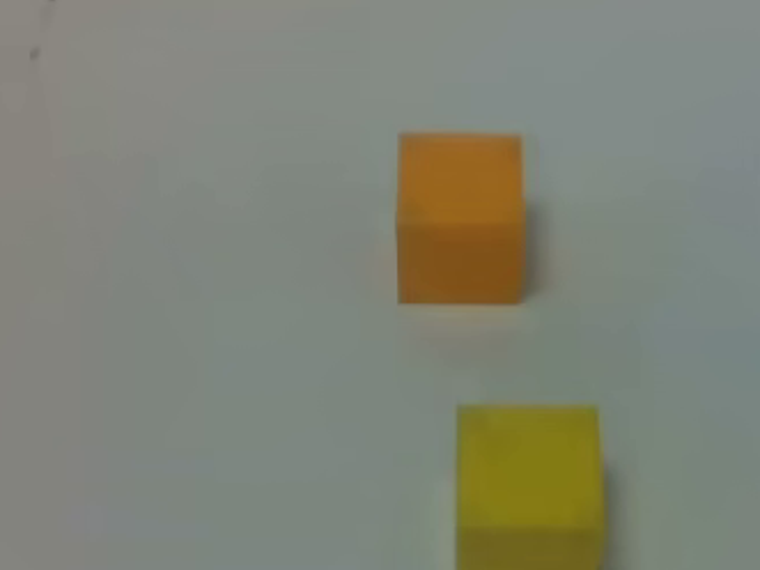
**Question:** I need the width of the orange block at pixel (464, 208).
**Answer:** 4.0 cm

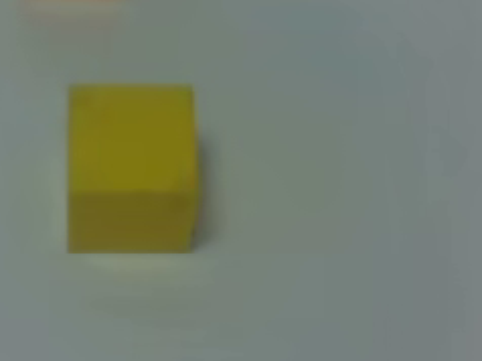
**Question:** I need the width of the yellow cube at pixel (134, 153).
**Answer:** 4.0 cm

